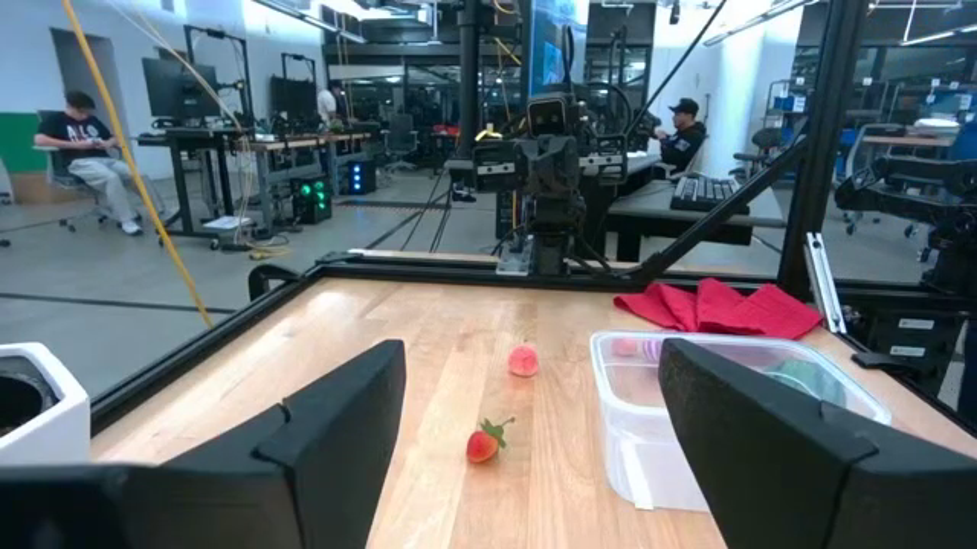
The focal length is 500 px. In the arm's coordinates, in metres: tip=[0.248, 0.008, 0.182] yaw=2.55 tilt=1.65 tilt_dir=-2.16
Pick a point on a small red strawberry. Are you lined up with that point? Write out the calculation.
Small red strawberry: pixel (486, 439)
Where the gripper would land if lowered straight down: below the image
Gap right in the image ≈ -0.014 m
Gap up in the image ≈ 0.236 m
Image right, in the arm's axes = (cos(yaw), sin(yaw)) = (cos(2.55), sin(2.55)) = (-0.830, 0.558)
Image up, in the arm's axes = (-sin(yaw), cos(yaw)) = (-0.558, -0.830)
Move = gap right * image right + gap up * image up = -0.014 * (-0.830, 0.558) + 0.236 * (-0.558, -0.830) = (-0.120, -0.204) m
Goal = tip + move = (0.248, 0.008) + (-0.120, -0.204) = (0.128, -0.196) m
Distance to move = sqrt((-0.120)^2 + (-0.204)^2) = 0.237 m
Lined up (within 0.02 m)? 0.237 >= 0.02, so no
